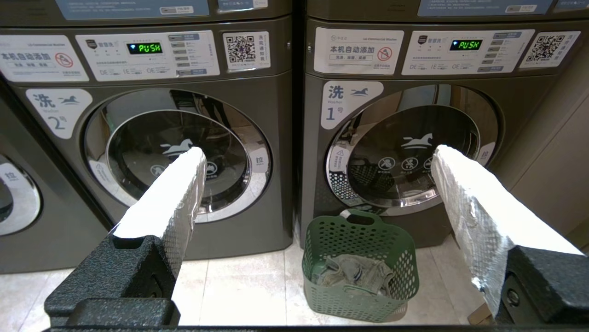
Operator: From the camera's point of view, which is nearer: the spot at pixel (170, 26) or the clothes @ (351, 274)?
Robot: the spot at pixel (170, 26)
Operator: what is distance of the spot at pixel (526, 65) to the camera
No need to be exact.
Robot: 72cm
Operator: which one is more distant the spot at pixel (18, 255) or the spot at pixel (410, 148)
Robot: the spot at pixel (18, 255)
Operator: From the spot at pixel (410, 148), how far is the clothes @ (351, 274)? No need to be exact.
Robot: 56cm
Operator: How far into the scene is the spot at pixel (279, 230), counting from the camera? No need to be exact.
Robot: 122cm
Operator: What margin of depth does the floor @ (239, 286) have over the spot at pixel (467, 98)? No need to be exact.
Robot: 44cm
